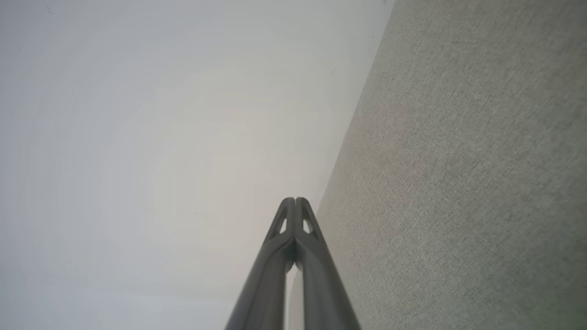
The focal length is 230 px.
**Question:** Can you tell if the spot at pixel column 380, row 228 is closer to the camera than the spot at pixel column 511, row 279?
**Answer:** No.

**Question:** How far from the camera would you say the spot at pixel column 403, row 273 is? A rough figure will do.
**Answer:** Approx. 19 centimetres.

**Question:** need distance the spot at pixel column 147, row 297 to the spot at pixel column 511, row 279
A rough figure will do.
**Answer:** Approx. 117 centimetres.

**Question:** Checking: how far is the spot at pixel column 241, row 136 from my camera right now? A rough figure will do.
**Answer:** Approx. 60 centimetres.

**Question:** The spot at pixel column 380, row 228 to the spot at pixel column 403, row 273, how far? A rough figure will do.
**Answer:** Approx. 5 centimetres.

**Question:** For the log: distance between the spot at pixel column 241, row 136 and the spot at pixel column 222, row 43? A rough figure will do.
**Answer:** Approx. 22 centimetres.

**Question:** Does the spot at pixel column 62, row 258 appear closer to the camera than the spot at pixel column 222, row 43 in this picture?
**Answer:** No.

